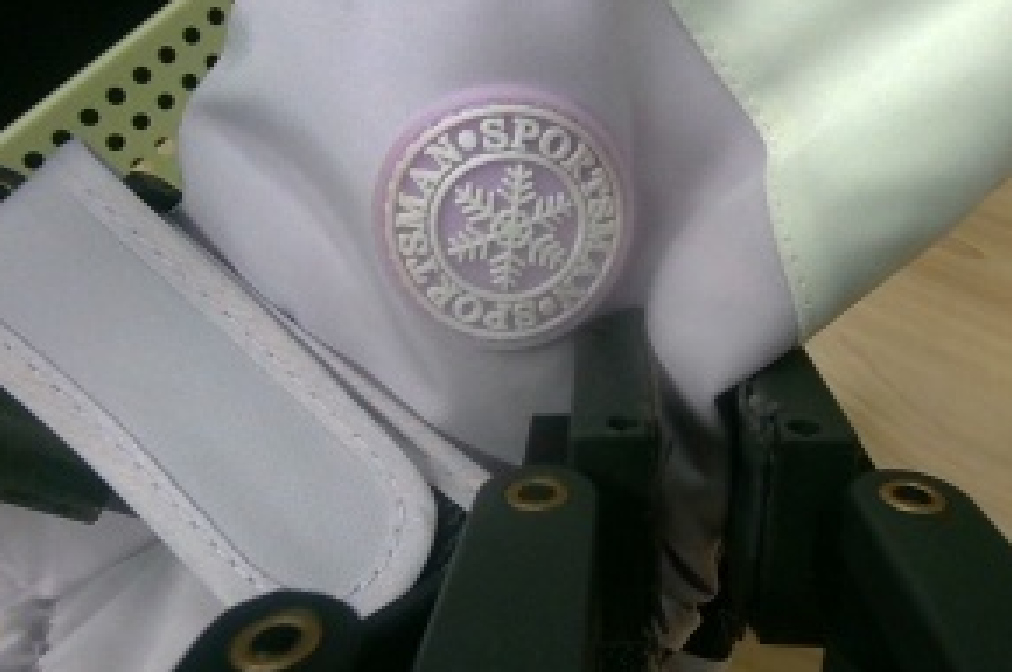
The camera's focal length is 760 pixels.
Quick check: width of the round snowflake badge? Reply in plain English. -> Around 2.7cm, I'd say.
What's the depth to the round snowflake badge? Reply in plain English. -> It's about 8.4cm away.
